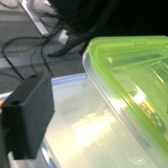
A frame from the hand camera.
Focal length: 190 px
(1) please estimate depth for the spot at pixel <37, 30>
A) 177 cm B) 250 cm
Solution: A)
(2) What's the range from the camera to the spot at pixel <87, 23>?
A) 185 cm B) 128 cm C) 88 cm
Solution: A)
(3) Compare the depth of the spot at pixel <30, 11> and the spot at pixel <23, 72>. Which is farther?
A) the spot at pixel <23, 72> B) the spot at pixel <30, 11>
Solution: B)
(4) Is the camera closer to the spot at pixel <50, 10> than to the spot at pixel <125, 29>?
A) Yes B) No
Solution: B)
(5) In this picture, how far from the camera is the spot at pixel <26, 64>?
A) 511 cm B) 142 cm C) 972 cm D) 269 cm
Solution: B)
